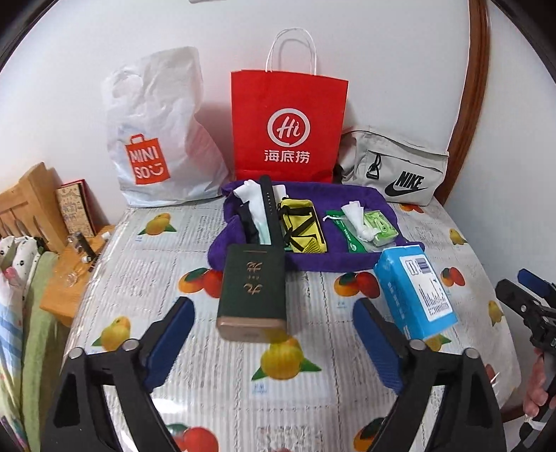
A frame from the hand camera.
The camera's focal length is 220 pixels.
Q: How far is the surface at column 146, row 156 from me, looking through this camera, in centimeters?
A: 32.6
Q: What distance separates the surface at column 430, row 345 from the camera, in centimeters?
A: 24.4
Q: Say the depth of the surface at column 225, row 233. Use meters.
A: 0.337
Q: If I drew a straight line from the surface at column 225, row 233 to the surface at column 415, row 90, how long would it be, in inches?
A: 25.4
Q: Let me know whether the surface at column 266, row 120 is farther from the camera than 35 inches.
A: no
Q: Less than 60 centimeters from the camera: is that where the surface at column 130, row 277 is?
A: yes
